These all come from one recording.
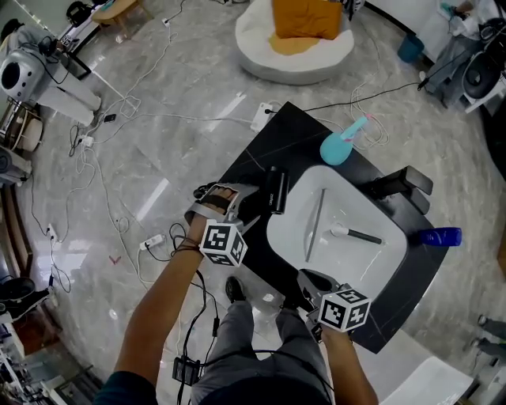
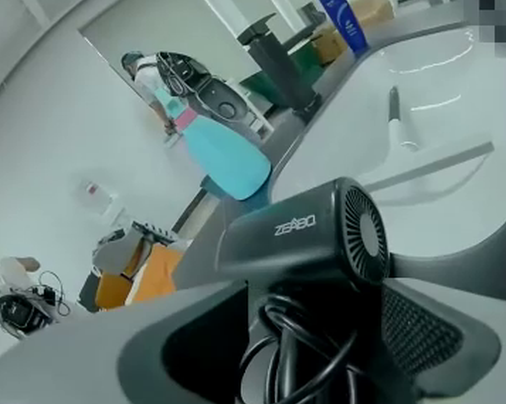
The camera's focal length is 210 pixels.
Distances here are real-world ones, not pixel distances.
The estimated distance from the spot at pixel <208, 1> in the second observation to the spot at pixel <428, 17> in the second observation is 347 centimetres.
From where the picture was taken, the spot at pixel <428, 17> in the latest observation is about 27 centimetres away.
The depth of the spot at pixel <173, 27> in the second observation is 243 centimetres.
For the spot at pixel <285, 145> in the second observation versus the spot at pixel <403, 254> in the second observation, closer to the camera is the spot at pixel <403, 254> in the second observation.
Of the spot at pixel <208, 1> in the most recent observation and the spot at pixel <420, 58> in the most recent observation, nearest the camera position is the spot at pixel <420, 58> in the most recent observation.
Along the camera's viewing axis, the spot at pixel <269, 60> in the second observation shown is 32 centimetres out.
